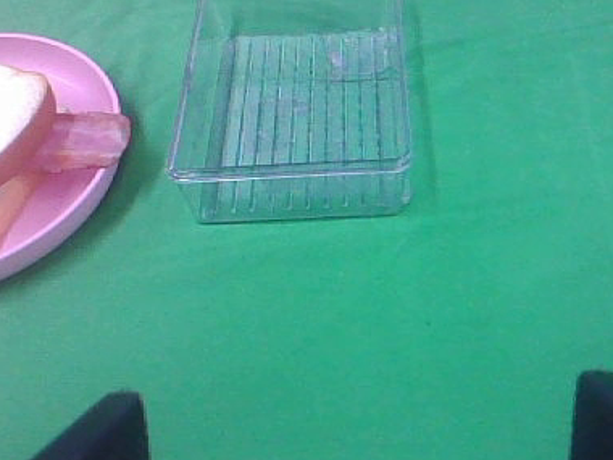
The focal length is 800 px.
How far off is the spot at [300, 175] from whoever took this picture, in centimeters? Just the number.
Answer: 43.1
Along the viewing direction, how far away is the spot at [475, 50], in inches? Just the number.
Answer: 21.4
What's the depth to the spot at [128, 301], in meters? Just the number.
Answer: 0.438
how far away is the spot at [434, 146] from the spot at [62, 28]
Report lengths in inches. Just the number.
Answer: 11.5
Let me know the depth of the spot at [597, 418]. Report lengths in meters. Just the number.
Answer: 0.106
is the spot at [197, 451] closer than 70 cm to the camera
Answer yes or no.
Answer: yes
